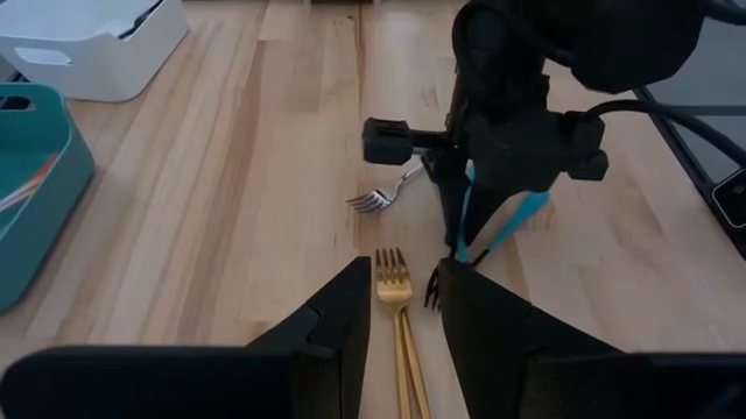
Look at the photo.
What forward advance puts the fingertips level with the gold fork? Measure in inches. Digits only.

6.6

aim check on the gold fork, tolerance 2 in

no

